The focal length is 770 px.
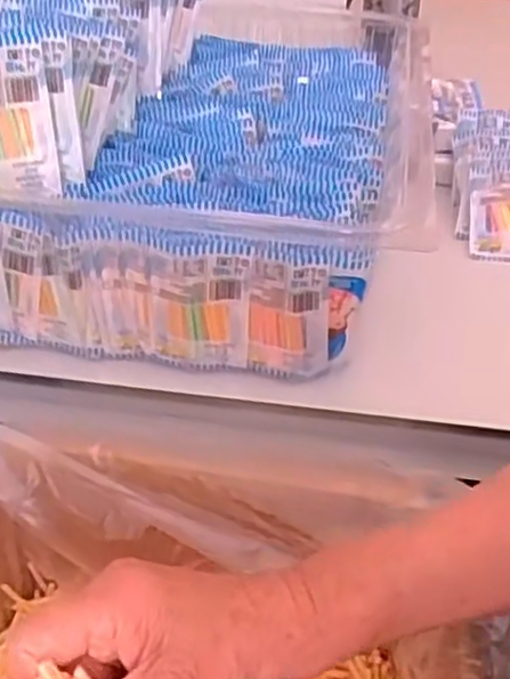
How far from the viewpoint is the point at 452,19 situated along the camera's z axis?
4.356ft

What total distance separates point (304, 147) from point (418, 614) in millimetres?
338

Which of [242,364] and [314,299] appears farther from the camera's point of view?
[242,364]

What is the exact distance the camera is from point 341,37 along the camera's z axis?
2.472ft

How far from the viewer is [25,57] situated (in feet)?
1.551

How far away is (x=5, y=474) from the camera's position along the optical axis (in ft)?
1.390

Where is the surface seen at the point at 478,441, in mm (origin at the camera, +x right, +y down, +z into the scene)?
(150, 68, 516)

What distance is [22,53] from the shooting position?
1.551 ft

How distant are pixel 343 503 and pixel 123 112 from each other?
34.2cm

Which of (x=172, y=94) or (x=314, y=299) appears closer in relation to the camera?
(x=314, y=299)

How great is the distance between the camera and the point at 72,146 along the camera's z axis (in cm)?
49.9

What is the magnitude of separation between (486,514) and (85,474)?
0.216 meters

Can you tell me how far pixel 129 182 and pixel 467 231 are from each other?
31.2 cm

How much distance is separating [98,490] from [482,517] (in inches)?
8.18

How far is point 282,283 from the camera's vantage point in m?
0.452

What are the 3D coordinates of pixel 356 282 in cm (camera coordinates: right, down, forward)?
(5.8, -3.3, 44.5)

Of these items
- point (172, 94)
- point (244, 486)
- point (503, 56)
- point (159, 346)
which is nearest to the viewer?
point (244, 486)

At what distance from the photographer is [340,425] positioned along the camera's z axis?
0.529m

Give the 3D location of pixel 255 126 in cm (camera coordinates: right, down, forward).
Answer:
(0.0, -15.9, 58.1)

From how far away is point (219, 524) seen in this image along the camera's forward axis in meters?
0.413

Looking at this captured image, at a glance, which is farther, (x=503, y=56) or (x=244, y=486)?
(x=503, y=56)

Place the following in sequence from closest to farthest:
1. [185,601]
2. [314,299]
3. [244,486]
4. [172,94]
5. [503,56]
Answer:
[185,601] → [244,486] → [314,299] → [172,94] → [503,56]

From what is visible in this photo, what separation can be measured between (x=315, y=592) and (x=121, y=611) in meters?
0.076
